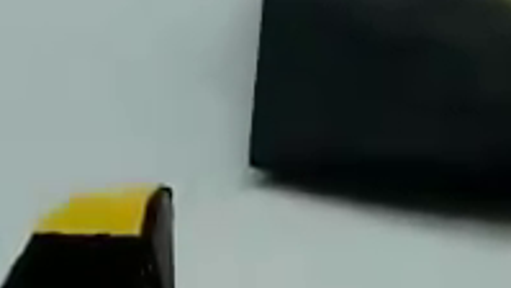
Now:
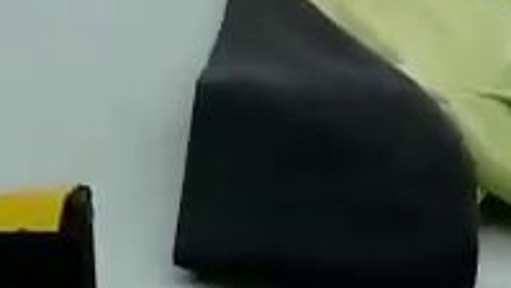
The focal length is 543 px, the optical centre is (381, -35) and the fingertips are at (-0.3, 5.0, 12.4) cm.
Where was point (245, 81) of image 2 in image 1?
out of view
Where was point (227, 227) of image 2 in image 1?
[302, 127]
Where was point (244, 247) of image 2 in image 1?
[320, 147]
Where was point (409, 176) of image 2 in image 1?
[484, 68]
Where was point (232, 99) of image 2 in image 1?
out of view
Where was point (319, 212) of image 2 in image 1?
[397, 104]
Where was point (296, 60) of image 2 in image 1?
out of view
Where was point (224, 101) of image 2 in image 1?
[293, 1]
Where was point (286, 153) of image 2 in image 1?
[360, 47]
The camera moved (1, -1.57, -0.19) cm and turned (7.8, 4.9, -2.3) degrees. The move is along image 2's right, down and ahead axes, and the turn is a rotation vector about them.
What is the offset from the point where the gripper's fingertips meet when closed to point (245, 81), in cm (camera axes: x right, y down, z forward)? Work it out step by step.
Same point in image 1: out of view, so can't triangulate
Estimated depth ~ 22.9 cm
Right of the camera ~ -6.0 cm
Down from the camera ~ 5.1 cm
From the fingertips = (right, down, depth) - fingertips = (-6.0, 5.1, 22.9) - (-0.3, 5.0, 12.4) = (-5.7, 0.1, 10.5) cm
Would closing now pinch that exact spot? no
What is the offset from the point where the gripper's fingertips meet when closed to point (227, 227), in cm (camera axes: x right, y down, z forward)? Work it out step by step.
Same point in image 1: (302, 127)
Lens distortion: too large to triangulate
Estimated depth ~ 17.1 cm
Right of the camera ~ -5.5 cm
Down from the camera ~ 9.3 cm
From the fingertips = (right, down, depth) - fingertips = (-5.5, 9.3, 17.1) - (-0.3, 5.0, 12.4) = (-5.2, 4.3, 4.7) cm
Would closing now pinch that exact spot? no
